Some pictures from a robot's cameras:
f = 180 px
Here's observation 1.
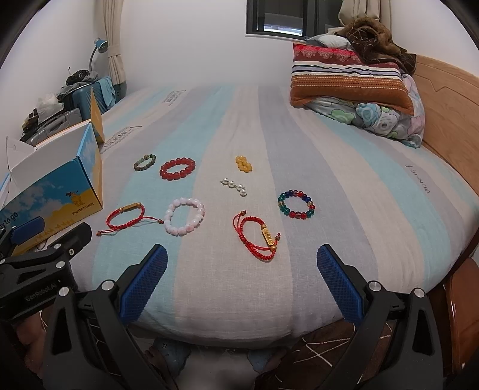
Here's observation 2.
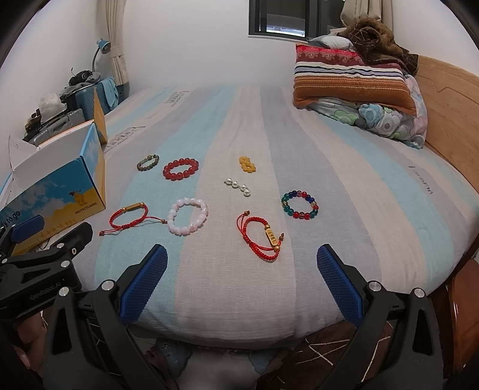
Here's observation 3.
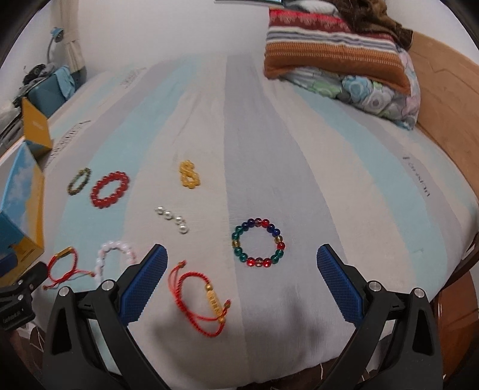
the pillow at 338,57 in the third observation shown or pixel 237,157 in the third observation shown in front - pixel 237,157 in the third observation shown
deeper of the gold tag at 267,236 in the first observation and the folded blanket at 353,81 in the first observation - the folded blanket
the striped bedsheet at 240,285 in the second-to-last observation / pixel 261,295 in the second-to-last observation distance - 28 mm
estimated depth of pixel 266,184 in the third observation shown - 275 mm
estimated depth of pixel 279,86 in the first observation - 1116 mm
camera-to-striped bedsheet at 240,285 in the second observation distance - 197 mm
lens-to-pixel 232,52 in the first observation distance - 986 mm
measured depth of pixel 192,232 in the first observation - 253 mm
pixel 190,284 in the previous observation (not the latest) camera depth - 194 mm
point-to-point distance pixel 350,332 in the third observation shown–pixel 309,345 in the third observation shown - 54 mm
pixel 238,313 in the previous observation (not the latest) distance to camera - 173 mm
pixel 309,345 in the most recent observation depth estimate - 138 mm
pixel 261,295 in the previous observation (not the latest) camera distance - 189 mm
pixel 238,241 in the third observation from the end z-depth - 245 mm
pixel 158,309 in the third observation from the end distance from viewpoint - 167 mm
